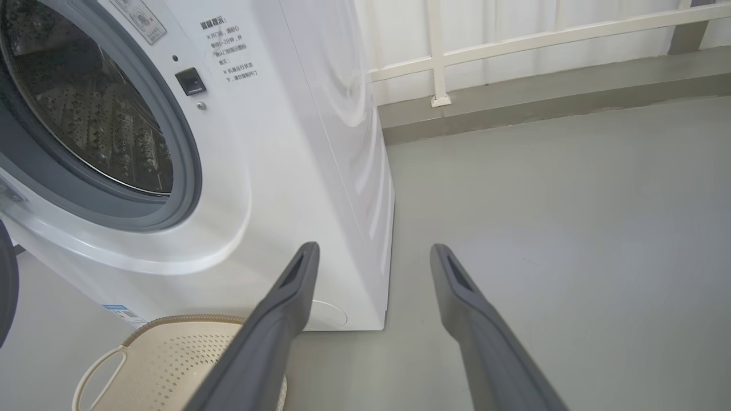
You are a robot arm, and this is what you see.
How far does the camera sit from the spot at pixel 424,23?
(A) 1.510m
(B) 0.883m
(C) 2.583m
B
How far into the scene is the spot at pixel 440,337, counting from the camera?
(A) 0.305m
(B) 0.461m
(C) 0.202m
(D) 0.698m
B
From where the camera is, is the spot at pixel 631,37 the more distant one compared to the spot at pixel 377,384?
(A) Yes
(B) No
A
I need to know which of the spot at pixel 276,322 and the spot at pixel 215,22 is farther from the camera.
(A) the spot at pixel 276,322
(B) the spot at pixel 215,22
B
How much distance separates the camera from the spot at pixel 84,104?
(A) 0.982m
(B) 0.462m
(C) 1.432m
(D) 0.674m
B
Using depth, how far is the spot at pixel 440,337 from the spot at pixel 215,22?
(A) 0.194m
(B) 0.796m
(C) 0.497m
(D) 0.311m
C
